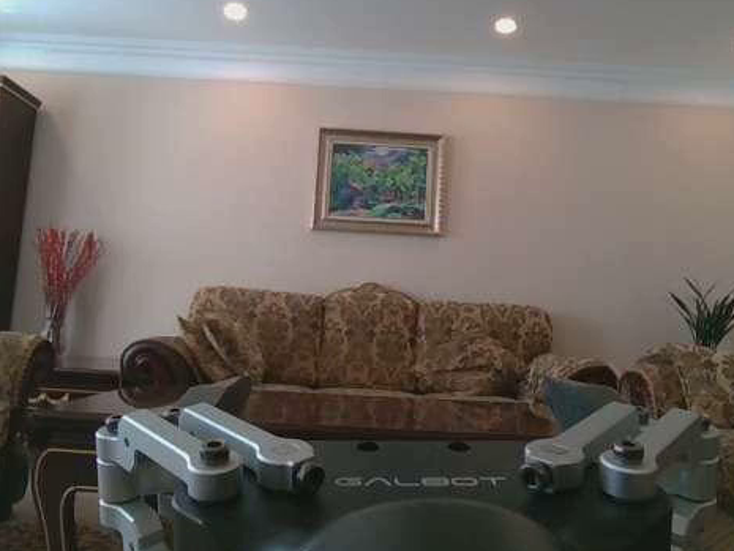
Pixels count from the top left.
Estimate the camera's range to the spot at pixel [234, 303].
3375 millimeters

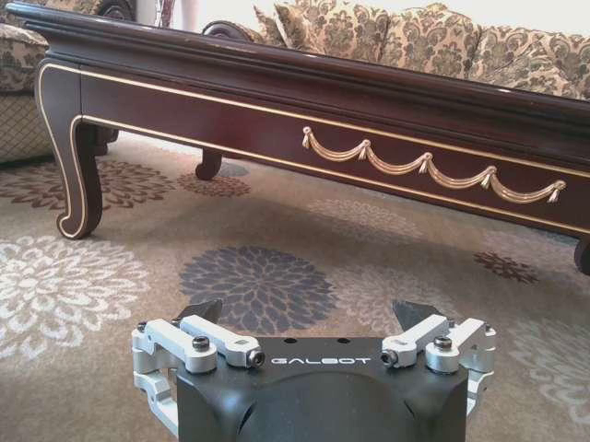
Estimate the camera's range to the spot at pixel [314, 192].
1604 millimeters

